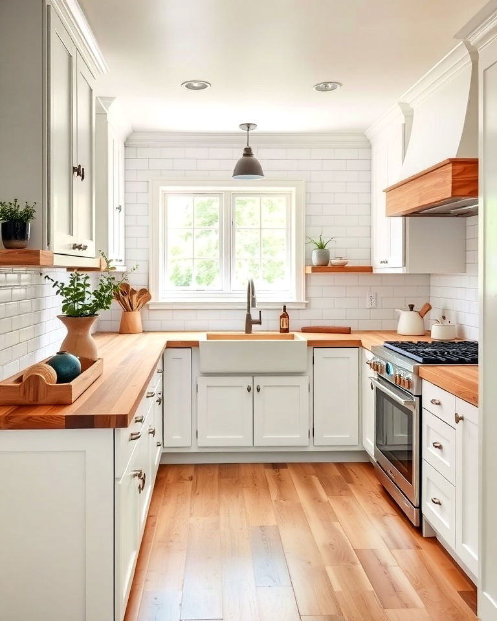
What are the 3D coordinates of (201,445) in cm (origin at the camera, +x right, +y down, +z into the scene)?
(-33, 95, 411)

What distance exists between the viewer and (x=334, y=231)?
15.7 feet

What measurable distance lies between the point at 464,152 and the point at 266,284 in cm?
228

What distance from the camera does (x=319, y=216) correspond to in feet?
15.7

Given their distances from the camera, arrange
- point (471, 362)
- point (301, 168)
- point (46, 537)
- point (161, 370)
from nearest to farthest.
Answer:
point (46, 537)
point (471, 362)
point (161, 370)
point (301, 168)

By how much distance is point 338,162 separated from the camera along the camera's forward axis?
4762 millimetres

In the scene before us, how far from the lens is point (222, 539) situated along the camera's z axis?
296cm

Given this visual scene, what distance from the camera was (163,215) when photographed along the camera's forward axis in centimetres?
480

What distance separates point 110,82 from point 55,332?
4.96 ft

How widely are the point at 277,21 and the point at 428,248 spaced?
6.36ft

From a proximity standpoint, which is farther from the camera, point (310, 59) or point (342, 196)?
point (342, 196)

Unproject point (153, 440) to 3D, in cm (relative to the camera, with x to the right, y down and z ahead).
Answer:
(-53, 73, 327)

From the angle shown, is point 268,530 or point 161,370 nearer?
point 268,530

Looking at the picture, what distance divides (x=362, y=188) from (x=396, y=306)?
101 centimetres

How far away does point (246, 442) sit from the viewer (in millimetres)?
4113

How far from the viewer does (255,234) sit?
4.88 m

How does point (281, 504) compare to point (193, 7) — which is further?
point (281, 504)

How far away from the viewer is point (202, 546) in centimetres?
288

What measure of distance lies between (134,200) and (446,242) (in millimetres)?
2424

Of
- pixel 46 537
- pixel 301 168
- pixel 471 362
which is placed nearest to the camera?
pixel 46 537

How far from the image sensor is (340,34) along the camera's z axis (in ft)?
9.15

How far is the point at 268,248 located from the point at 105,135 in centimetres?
167

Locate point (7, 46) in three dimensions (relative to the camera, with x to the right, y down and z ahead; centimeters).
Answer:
(-91, -100, 220)
